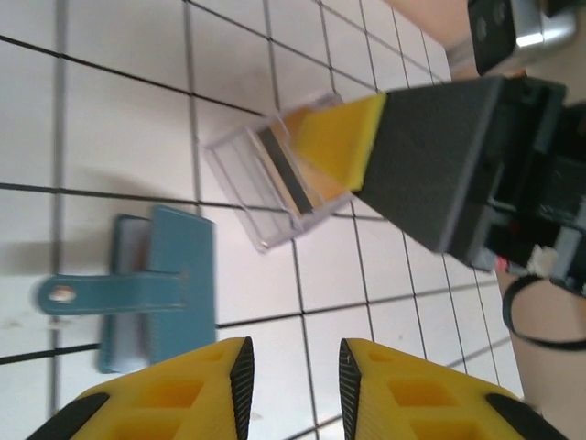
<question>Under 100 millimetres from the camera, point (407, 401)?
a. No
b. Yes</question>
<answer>b</answer>
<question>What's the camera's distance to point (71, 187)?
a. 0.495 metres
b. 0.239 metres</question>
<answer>b</answer>
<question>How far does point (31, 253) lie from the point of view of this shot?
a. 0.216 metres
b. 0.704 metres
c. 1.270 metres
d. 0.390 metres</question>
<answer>a</answer>
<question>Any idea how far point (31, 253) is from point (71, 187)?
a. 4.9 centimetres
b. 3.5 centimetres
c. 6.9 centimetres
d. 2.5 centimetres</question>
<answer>a</answer>
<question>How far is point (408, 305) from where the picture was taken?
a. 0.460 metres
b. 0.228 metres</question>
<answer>a</answer>
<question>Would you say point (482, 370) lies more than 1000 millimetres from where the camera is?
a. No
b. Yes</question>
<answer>a</answer>
